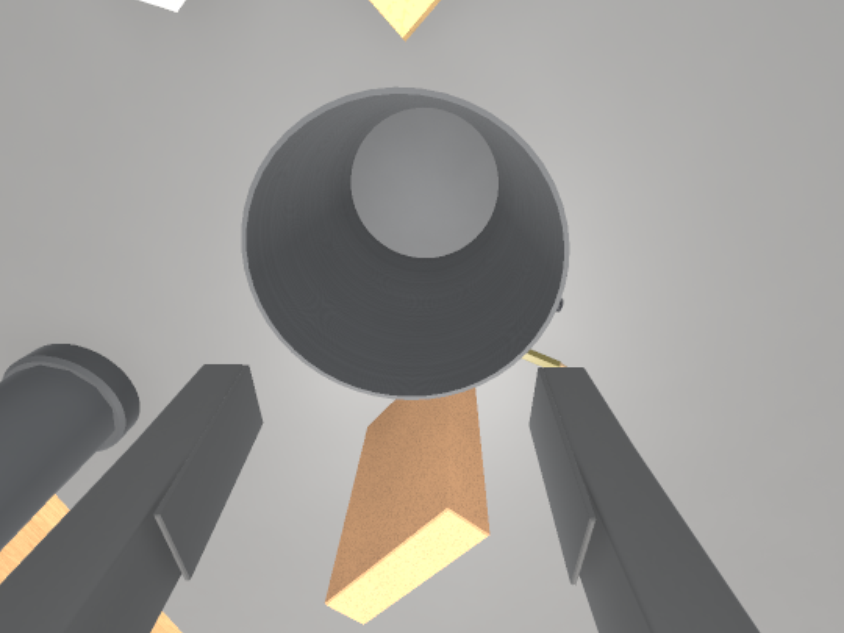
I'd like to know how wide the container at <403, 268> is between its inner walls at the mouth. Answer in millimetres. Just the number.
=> 98
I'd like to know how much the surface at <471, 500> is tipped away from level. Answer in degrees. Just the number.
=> 90
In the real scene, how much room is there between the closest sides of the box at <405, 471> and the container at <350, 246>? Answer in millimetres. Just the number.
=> 64
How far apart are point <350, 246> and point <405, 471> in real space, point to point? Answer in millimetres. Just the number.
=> 128
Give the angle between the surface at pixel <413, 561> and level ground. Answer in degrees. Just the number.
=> 0
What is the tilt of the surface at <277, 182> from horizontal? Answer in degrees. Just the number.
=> 89
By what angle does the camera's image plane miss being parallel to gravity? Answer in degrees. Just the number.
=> 63
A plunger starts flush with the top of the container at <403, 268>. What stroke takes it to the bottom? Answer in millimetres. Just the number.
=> 133
